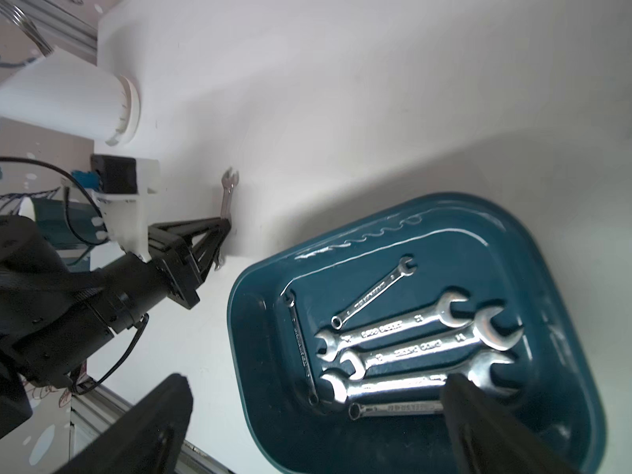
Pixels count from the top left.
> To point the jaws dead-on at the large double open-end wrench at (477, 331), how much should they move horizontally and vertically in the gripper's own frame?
Move the gripper 12.5 centimeters right and 6.7 centimeters down.
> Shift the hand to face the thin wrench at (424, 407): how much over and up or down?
Slide 9.0 centimeters right and 13.0 centimeters down.
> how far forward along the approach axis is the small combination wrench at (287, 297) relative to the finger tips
16.8 centimeters more.
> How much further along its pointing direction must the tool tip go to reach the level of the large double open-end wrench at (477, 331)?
Approximately 9.2 centimeters.
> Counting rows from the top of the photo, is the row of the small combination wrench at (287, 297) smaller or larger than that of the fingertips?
The row number is smaller for the small combination wrench at (287, 297).
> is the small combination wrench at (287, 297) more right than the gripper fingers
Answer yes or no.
No
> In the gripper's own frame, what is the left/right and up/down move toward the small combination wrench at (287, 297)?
The in-plane displacement from the gripper axis to the small combination wrench at (287, 297) amounts to 3.1 centimeters left and 9.9 centimeters down.
